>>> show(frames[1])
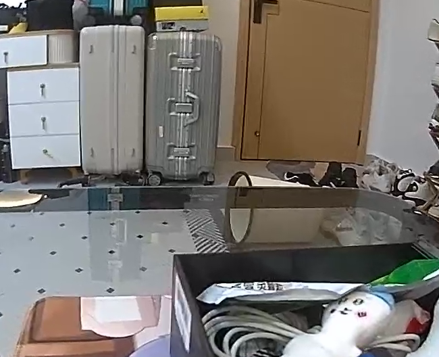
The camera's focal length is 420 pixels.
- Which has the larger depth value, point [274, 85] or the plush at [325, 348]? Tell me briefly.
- The farther one is point [274, 85].
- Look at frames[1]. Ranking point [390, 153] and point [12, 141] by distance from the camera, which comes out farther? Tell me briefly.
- That's point [390, 153].
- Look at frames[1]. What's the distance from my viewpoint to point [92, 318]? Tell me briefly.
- It's roughly 27.8 cm from the lens.
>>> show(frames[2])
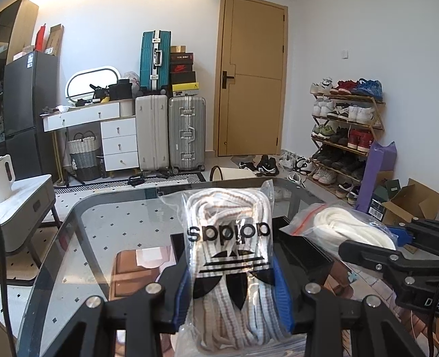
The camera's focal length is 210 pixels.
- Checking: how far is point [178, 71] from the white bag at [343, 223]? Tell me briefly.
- Just about 203.1 cm.
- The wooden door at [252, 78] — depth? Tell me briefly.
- 233.3 cm from the camera.
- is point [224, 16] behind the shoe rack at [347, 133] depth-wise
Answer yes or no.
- yes
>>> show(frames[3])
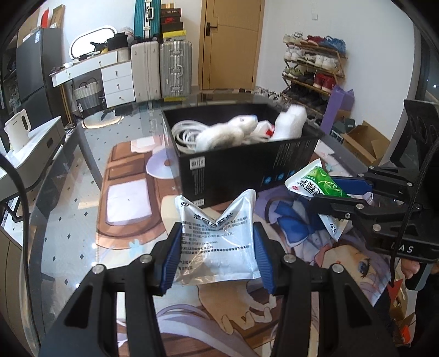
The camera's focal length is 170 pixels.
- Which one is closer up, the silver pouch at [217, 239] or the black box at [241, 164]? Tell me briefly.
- The silver pouch is closer.
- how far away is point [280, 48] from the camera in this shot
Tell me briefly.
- 161.0 cm.
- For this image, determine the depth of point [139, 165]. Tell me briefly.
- 23.1 cm.
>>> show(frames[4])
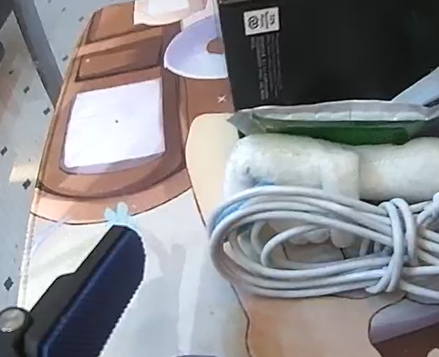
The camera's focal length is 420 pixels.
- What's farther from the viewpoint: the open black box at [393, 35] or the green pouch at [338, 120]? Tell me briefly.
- The open black box is further.
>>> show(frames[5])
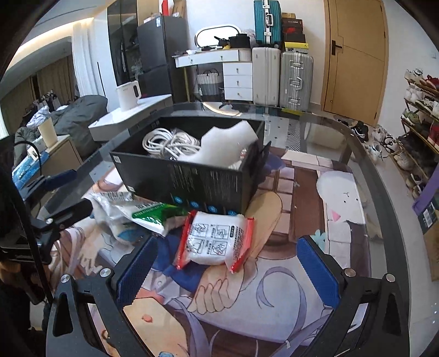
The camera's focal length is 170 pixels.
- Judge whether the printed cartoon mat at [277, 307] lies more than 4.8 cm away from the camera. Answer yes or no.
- yes
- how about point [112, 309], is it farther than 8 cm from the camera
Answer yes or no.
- no
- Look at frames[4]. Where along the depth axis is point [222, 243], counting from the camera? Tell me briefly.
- It's roughly 13.8 cm from the lens.
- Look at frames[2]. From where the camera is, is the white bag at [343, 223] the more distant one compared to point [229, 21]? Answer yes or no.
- no
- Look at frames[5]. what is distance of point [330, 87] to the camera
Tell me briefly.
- It's roughly 159.1 cm from the lens.
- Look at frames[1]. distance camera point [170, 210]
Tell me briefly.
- Its depth is about 54.6 cm.
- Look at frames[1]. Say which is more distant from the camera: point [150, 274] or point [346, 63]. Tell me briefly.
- My answer is point [346, 63].
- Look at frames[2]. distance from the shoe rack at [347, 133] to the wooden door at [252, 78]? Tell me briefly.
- They're about 136.4 cm apart.
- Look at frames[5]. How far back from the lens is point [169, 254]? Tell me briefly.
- Point [169, 254] sits about 15.8 cm away.
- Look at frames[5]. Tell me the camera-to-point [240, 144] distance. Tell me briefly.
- The depth is 15.2 cm.
